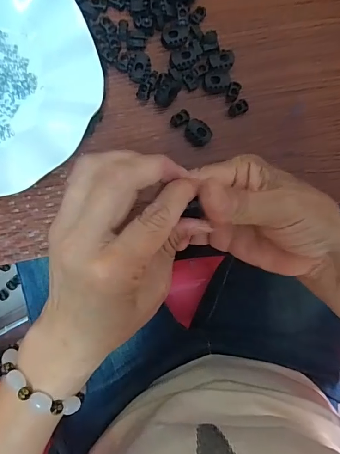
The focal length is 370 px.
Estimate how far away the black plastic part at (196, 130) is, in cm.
30.5
